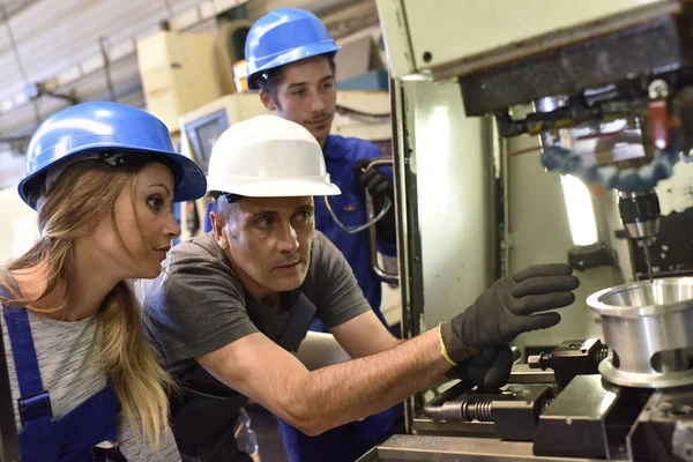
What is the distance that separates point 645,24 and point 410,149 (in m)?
0.55

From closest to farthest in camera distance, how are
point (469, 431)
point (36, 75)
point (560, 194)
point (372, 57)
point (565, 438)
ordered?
point (565, 438), point (469, 431), point (560, 194), point (372, 57), point (36, 75)

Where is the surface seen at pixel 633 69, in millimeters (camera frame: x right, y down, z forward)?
(323, -181, 727)

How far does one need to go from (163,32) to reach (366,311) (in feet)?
6.63

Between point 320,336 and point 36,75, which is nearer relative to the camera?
point 320,336

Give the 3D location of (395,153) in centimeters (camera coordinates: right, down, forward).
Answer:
(9, -14, 120)

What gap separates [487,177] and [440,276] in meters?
0.36

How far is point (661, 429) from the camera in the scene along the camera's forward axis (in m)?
0.73

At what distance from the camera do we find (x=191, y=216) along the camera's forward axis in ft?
9.44

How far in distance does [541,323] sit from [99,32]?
3687 mm

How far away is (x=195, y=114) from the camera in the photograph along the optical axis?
2.68 m

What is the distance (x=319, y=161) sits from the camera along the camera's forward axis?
4.44 ft

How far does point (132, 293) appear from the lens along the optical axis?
1228 mm

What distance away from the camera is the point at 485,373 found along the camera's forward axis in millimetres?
1052

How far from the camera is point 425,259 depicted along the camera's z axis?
127 centimetres

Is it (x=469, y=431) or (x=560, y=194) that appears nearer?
(x=469, y=431)

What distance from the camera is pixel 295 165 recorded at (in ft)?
4.24

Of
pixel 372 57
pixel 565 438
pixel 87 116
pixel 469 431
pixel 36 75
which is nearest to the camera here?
pixel 565 438

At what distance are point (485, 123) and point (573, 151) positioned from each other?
0.75 metres

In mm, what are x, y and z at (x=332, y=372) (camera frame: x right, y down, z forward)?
(-24, 238, 1089)

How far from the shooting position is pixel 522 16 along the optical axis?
2.48 ft

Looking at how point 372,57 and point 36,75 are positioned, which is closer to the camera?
point 372,57

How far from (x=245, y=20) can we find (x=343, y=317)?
7.05ft
